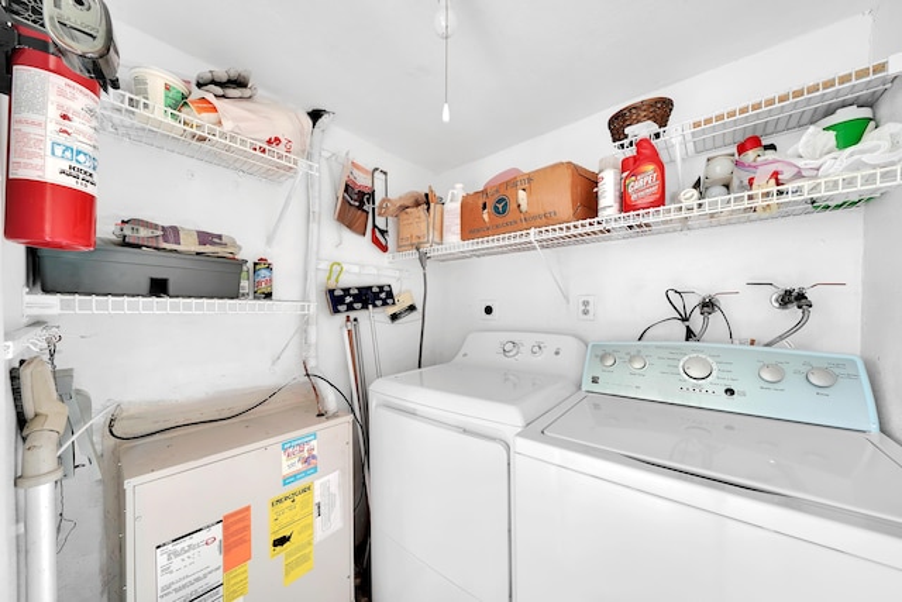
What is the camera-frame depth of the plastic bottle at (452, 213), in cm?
172.4
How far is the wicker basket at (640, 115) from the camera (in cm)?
123.6
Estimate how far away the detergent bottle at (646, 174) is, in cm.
115.8
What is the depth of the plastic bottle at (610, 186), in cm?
124.2
